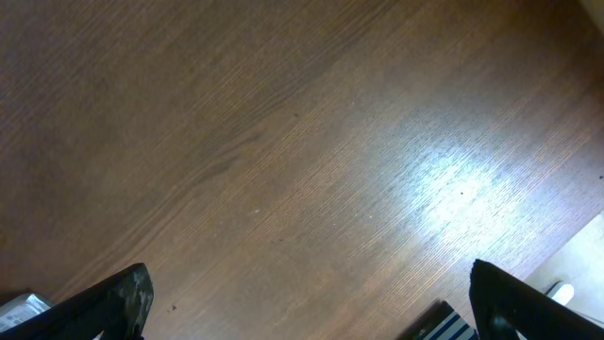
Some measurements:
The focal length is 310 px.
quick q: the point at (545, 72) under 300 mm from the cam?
No.

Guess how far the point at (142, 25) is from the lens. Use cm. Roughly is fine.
The z-distance from the camera to the point at (142, 25) is 32 cm.

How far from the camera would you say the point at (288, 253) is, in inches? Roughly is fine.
The camera is separated from the point at (288, 253) by 14 in.

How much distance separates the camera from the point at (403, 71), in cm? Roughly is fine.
The estimated depth of the point at (403, 71) from the camera is 35 cm.

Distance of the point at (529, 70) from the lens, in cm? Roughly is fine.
Seen from the camera, the point at (529, 70) lies at a depth of 36 cm.

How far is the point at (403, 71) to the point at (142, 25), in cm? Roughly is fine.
Straight-line distance, the point at (403, 71) to the point at (142, 25): 29 cm.

